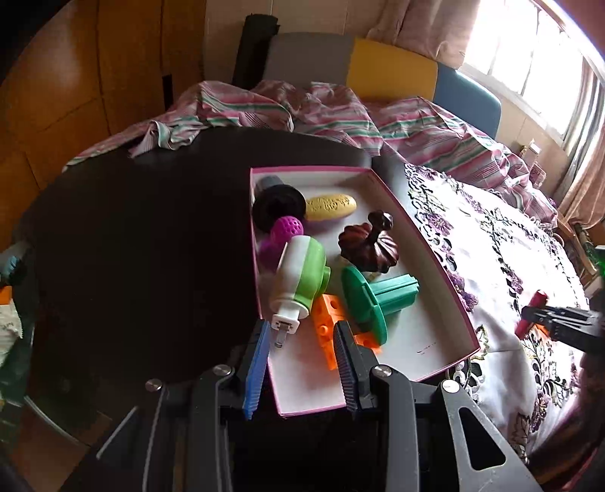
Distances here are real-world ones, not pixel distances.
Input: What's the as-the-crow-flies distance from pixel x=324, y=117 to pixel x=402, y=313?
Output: 24 in
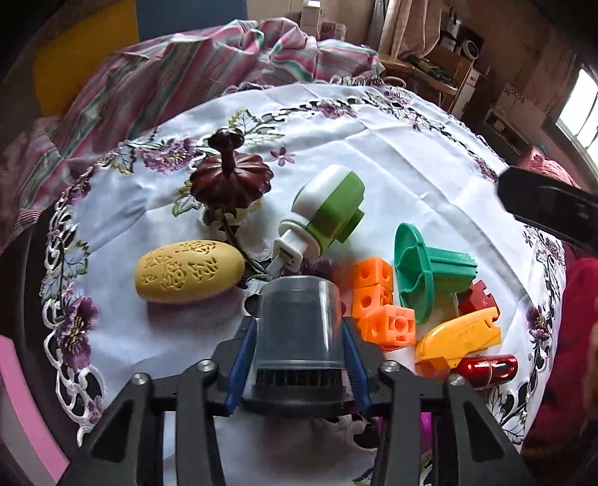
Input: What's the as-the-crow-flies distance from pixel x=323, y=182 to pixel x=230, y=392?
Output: 5 in
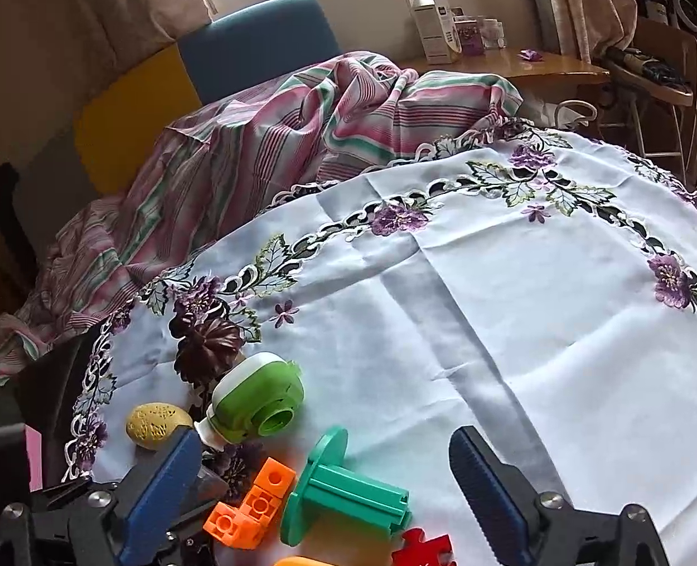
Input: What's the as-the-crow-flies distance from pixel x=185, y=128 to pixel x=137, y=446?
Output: 25 in
